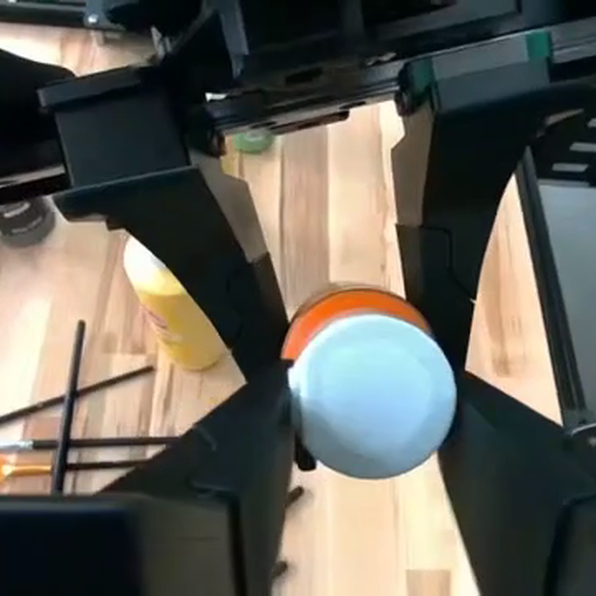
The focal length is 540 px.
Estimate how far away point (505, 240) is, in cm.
48.9
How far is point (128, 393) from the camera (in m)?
0.40
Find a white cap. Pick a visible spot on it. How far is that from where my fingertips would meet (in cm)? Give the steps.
Where the fingertips would meet: at (364, 396), depth ≈ 11.0 cm
White cap: at (371, 378), depth ≈ 8.9 cm
Forward = object depth - fingertip depth = 8.9 - 11.0 = -2.1 cm
Right of the fingertips ≈ -0.1 cm
Down from the fingertips ≈ -0.6 cm
Distance = sqrt(forward^2 + right^2 + down^2) = sqrt((-2.1)^2 + (-0.1)^2 + (-0.6)^2) = 2.2 cm
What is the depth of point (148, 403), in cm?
39.5
